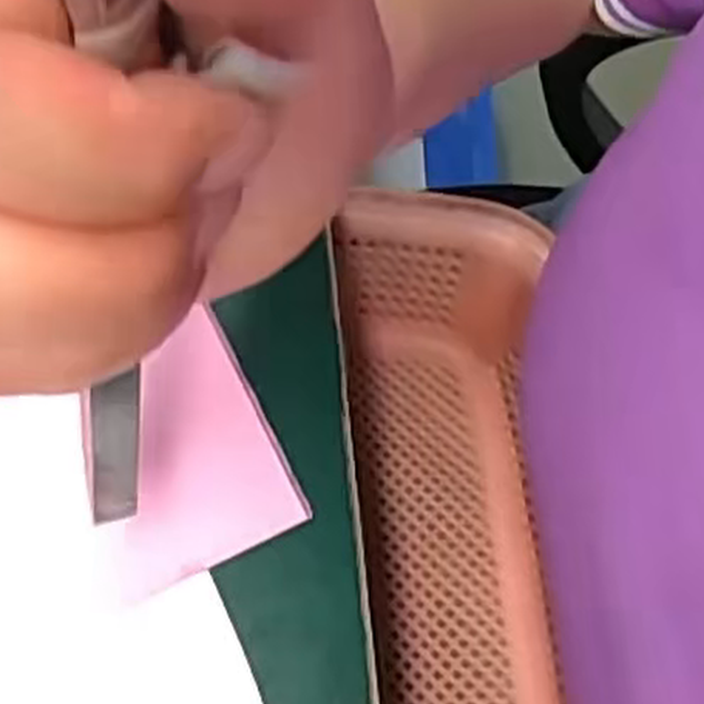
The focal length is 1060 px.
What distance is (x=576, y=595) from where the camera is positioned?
0.27m

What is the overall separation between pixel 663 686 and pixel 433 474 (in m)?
0.19

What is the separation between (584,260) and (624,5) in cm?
7.7

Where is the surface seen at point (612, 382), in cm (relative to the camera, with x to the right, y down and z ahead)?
(5.9, 0.5, 26.3)

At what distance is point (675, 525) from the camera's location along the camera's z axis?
24.1 centimetres

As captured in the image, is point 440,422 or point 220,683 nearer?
point 220,683

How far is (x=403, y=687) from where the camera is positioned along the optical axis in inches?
15.82

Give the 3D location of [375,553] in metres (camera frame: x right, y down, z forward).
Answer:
(0.007, 0.072, 0.414)

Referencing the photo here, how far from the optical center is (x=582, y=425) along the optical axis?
272 millimetres

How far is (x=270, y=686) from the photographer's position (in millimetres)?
259

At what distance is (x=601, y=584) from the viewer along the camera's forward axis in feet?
0.85

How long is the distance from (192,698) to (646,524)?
10.9cm

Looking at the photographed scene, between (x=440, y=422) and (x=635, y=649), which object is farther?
(x=440, y=422)

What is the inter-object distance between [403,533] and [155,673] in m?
0.18

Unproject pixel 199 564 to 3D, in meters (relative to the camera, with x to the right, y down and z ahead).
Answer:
(-0.037, 0.050, 0.262)

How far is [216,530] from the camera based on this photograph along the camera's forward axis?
0.868ft

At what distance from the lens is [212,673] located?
0.845 feet

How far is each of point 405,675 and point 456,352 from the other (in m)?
0.12

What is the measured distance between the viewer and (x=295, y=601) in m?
0.27
